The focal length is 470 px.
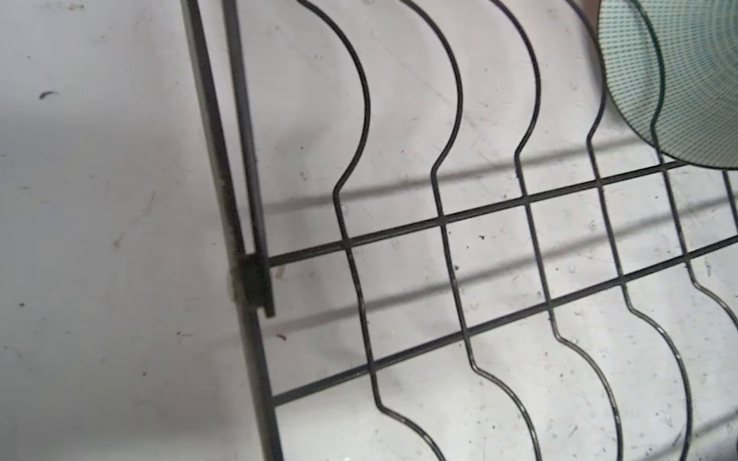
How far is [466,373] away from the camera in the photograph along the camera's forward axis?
175 mm

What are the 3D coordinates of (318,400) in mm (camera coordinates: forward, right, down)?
(164, -16, 54)

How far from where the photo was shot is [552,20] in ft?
0.67

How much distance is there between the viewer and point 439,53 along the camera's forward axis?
0.18 m

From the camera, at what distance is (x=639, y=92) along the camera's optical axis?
197 millimetres

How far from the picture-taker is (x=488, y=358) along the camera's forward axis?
177 millimetres

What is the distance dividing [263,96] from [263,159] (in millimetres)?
21

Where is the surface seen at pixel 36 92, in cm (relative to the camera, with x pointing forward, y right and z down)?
(15.5, -10.4, -4.1)

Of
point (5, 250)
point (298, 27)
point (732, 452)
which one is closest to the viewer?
point (5, 250)

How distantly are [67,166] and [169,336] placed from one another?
0.06 metres

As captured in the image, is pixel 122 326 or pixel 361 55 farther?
pixel 361 55

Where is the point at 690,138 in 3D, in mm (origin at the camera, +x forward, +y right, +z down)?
(184, 131, -35)

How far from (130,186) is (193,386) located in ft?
0.21

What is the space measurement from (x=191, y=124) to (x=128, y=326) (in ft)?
0.21

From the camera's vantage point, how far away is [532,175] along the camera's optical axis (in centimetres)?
18.9

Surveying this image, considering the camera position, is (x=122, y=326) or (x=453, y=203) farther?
(x=453, y=203)

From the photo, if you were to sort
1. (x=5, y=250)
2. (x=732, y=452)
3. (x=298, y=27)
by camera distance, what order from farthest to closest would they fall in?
1. (x=732, y=452)
2. (x=298, y=27)
3. (x=5, y=250)

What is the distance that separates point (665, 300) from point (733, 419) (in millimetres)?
61

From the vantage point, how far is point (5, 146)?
0.497ft

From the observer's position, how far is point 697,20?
18.5 cm

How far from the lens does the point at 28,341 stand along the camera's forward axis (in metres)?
0.15

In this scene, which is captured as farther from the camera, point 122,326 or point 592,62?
point 592,62

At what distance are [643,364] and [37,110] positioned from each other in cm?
23.8
